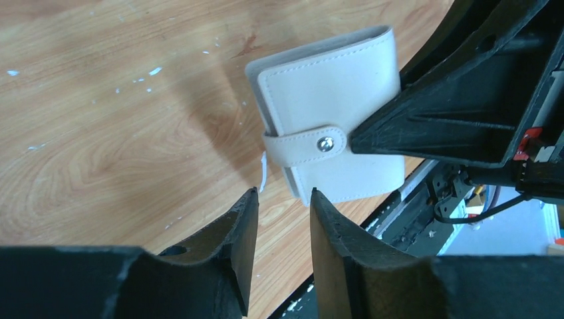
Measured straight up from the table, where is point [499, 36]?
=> 154 mm
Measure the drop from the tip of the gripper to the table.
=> 82 mm
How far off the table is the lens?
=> 206 mm
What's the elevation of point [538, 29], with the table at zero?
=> 163 mm
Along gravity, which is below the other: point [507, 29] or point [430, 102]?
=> point [430, 102]
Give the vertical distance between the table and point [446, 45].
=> 124 mm
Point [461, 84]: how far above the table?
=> 135 mm
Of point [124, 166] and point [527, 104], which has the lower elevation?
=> point [124, 166]
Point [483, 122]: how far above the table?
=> 140 mm
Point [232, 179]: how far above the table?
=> 0 mm
